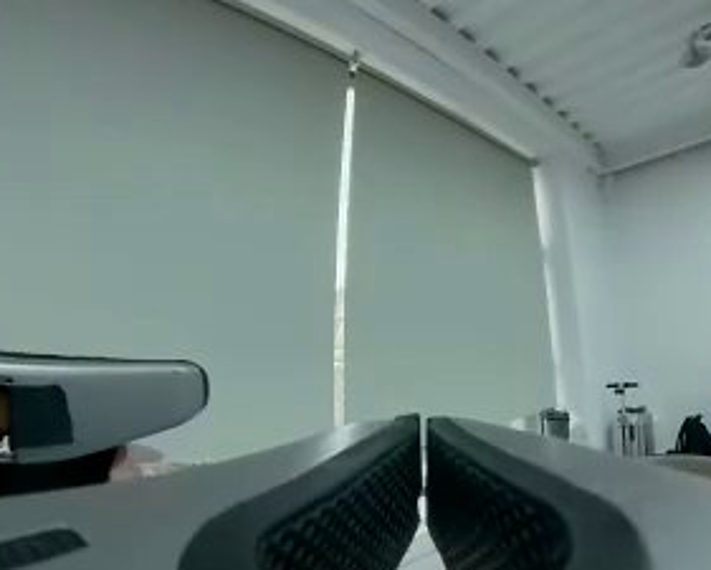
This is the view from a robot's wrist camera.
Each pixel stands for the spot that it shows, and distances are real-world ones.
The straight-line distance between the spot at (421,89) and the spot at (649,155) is 250 cm.
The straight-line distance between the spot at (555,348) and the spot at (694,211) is 190 cm.
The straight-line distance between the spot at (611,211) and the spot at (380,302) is 297 cm.
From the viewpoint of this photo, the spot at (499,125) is 243 cm away.
